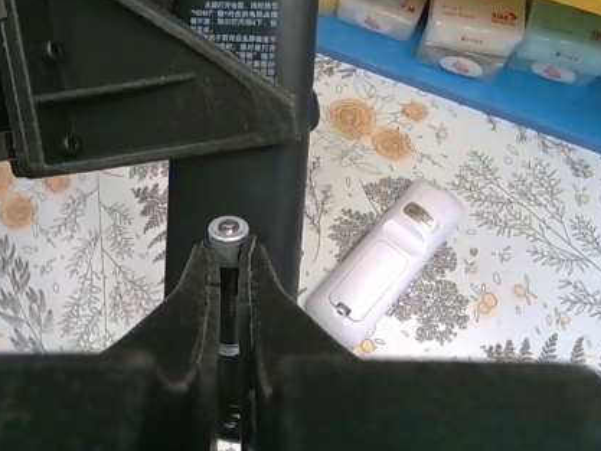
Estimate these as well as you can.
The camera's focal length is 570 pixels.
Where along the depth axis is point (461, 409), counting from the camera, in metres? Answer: Close to 0.035 m.
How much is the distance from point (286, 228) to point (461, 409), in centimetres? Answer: About 14.7 cm apart.
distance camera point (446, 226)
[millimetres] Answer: It's roughly 429 mm from the lens.
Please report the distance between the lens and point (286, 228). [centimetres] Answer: 18.1 cm or so.
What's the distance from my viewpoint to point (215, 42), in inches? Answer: 6.6 in, roughly.
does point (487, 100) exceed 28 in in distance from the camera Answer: No.
